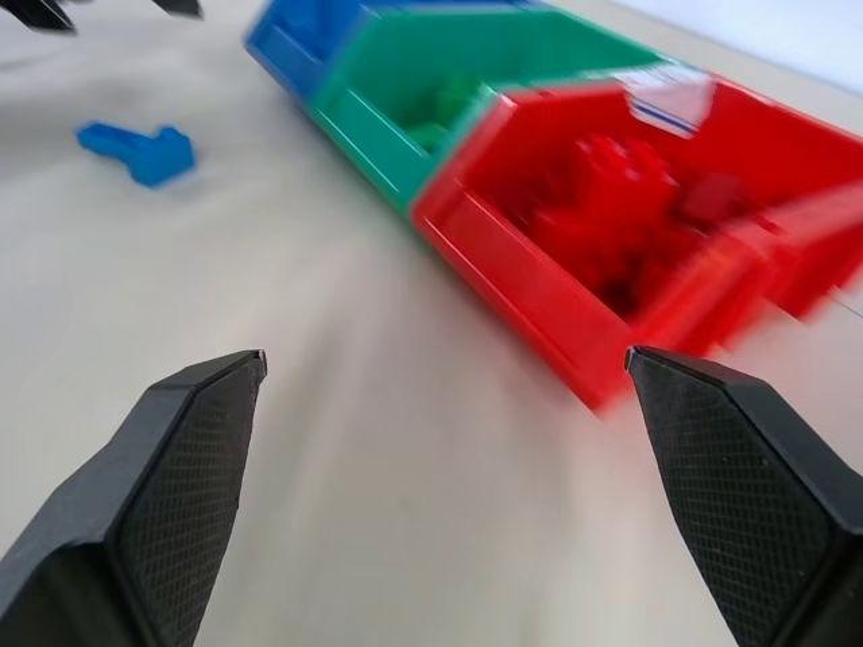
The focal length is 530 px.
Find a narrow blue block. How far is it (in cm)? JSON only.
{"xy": [157, 158], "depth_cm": 26.7}
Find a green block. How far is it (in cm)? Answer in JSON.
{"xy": [441, 80], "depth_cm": 31.8}
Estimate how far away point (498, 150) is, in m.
0.21
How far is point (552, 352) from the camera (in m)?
0.18
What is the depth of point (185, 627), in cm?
6.7
